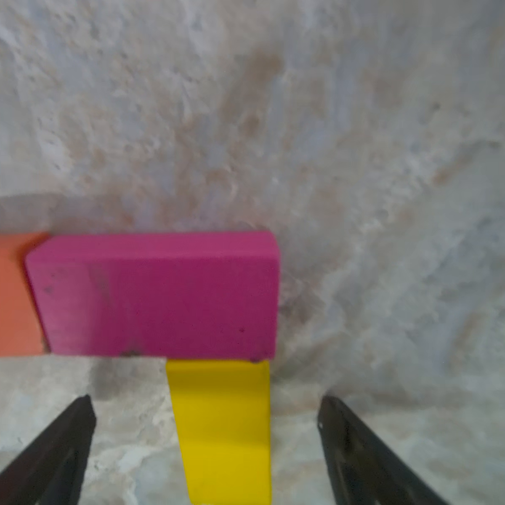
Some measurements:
how far is the yellow stem block away from the gripper tips
5 mm.
